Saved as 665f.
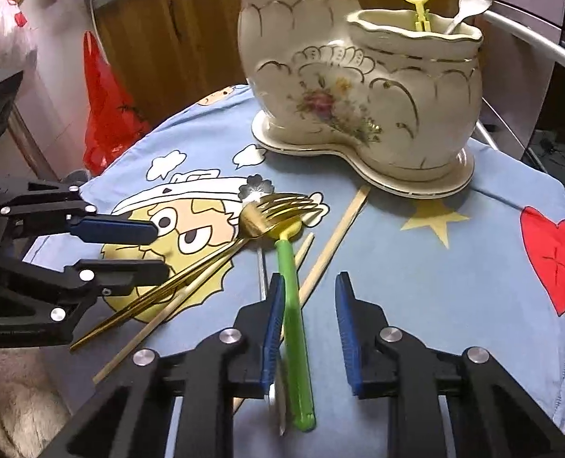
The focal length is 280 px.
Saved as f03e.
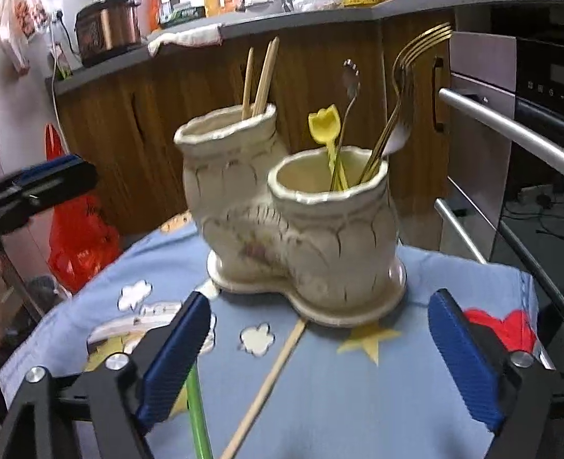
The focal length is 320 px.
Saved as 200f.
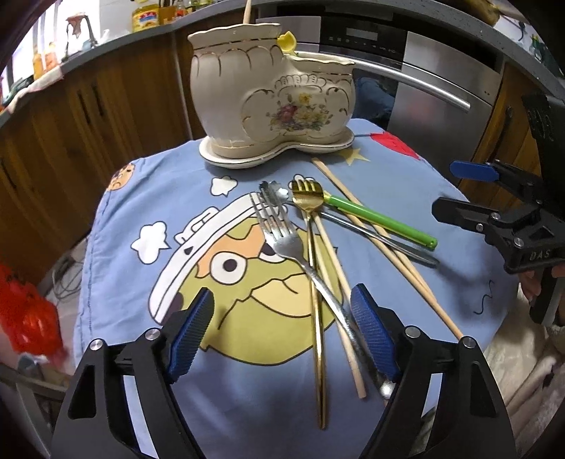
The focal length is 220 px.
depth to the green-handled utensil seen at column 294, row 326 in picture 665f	0.138 m
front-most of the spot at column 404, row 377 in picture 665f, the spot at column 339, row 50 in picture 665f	the spot at column 404, row 377 in picture 665f
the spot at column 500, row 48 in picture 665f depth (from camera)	0.303 m
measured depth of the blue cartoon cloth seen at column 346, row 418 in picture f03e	0.176 m
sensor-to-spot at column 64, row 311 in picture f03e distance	0.294 m
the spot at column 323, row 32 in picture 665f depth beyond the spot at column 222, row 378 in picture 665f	0.070 m
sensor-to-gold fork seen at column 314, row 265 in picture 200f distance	0.151 m
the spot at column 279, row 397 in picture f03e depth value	0.199 m
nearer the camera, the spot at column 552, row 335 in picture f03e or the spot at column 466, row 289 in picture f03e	the spot at column 466, row 289 in picture f03e
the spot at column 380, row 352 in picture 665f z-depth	0.075 m
